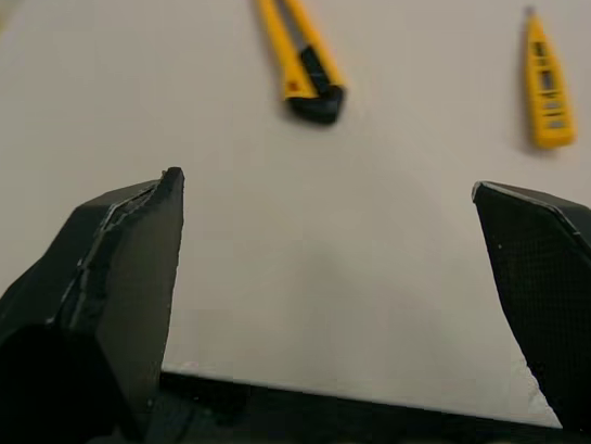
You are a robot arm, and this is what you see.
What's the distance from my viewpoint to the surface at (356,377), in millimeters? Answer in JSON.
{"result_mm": 161}
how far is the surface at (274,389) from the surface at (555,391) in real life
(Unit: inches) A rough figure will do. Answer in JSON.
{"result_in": 4}
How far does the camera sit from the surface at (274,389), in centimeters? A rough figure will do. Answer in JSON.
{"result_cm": 16}
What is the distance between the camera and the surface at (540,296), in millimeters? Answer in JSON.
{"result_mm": 72}
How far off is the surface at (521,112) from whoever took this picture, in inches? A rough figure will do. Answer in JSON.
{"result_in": 9}
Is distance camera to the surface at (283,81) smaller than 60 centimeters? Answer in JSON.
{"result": true}
